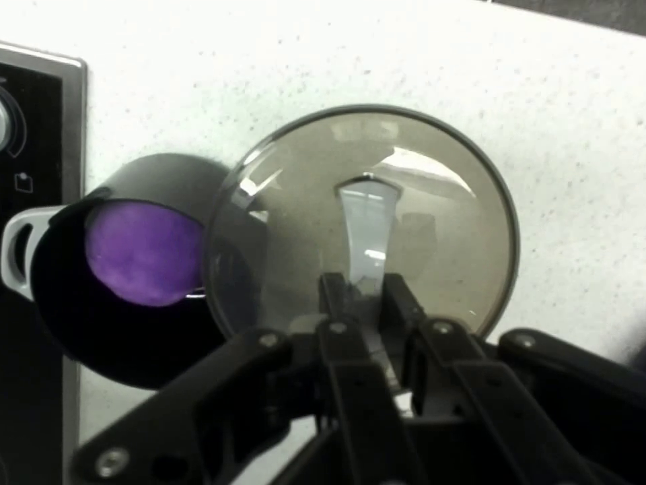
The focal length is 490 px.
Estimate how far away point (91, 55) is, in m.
0.268
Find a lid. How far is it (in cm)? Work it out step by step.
Pixel: (363, 196)
Endpoints: (211, 219), (515, 219)
Apparent size = 515 - 211 = 304 px
Physical size ≈ 10.5 cm
Distance = focal length * physical size / apparent size = 490 * 10.5 / 304 = 16.9 cm
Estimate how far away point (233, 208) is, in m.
0.171
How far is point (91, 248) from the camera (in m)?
0.264
